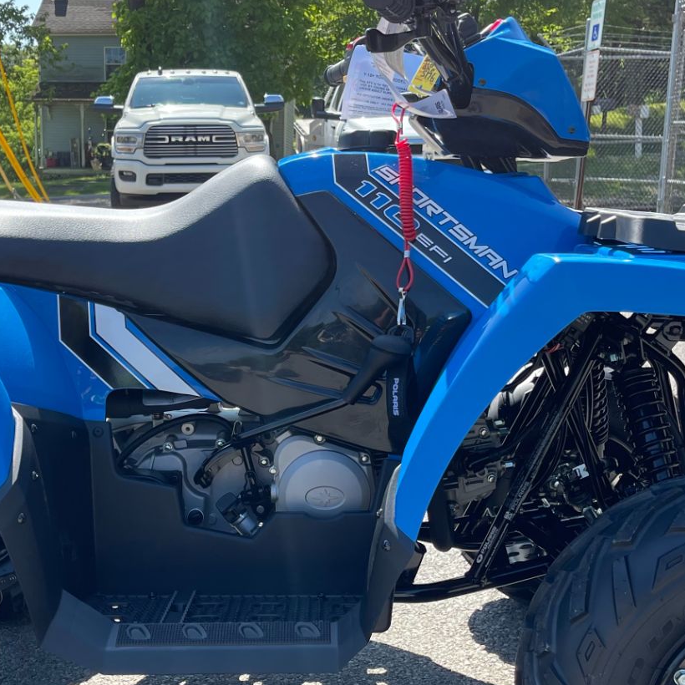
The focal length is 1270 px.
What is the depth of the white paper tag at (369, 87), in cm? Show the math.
Endpoints: (363, 45), (363, 119)
True span ≈ 16.5 cm
Span in pixels = 119 - 45 = 74 px
Distance from the camera = focal length * true span / span in pixels = 1270 * 16.5 / 74 = 283.2 cm
